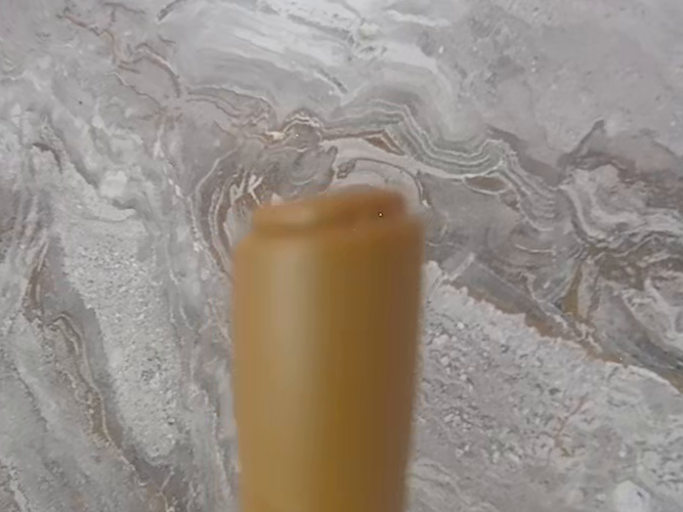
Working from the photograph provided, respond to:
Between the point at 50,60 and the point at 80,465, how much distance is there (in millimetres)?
242

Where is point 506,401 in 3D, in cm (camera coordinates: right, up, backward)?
(5.7, -4.9, -23.8)

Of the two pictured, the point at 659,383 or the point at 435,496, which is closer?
the point at 659,383

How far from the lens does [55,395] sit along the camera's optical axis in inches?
15.11

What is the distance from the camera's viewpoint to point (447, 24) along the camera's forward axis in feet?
0.946

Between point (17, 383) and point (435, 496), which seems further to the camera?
point (17, 383)

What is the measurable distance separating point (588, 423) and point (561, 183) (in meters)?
0.077

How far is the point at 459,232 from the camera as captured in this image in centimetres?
26.4

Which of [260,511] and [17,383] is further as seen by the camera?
[17,383]

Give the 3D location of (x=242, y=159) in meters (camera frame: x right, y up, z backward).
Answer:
(-0.048, 0.041, -0.337)

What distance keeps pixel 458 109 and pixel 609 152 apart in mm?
61

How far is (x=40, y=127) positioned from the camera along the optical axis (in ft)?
1.458

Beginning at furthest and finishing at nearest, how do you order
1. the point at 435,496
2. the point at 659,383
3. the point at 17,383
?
1. the point at 17,383
2. the point at 435,496
3. the point at 659,383

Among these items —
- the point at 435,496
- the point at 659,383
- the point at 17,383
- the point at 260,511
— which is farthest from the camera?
the point at 17,383

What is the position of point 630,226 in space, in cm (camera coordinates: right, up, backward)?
(9.2, 0.7, -23.1)

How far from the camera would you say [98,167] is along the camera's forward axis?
0.401 m

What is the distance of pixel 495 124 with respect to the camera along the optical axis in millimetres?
266

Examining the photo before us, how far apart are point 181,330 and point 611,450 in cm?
20.5

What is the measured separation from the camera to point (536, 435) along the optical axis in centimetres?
23.0

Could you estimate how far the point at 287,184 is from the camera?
1.043 feet

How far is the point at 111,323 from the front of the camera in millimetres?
368

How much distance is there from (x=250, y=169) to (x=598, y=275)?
16.7 centimetres

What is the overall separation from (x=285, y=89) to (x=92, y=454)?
0.203 m
